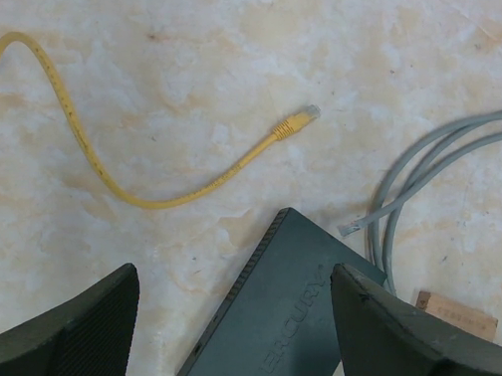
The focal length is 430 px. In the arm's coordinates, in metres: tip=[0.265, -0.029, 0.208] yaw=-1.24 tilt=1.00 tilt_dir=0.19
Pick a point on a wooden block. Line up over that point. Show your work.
Wooden block: pixel (464, 313)
Spot straight below the gripper: (180, 272)
Error right in the image ≈ 0.247 m
Error up in the image ≈ -0.036 m
Image right, in the arm's axes = (cos(yaw), sin(yaw)) = (cos(-1.24), sin(-1.24)) = (0.325, -0.946)
Image up, in the arm's axes = (-sin(yaw), cos(yaw)) = (0.946, 0.325)
Move = error right × image right + error up × image up = 0.247 × (0.325, -0.946) + (-0.036) × (0.946, 0.325) = (0.046, -0.245) m
New position = tip + move = (0.265, -0.029) + (0.046, -0.245) = (0.311, -0.274) m
Distance to move = √(0.046² + (-0.245)²) = 0.249 m
Lined up already (within 0.02 m)? 0.249 ≥ 0.02, so no
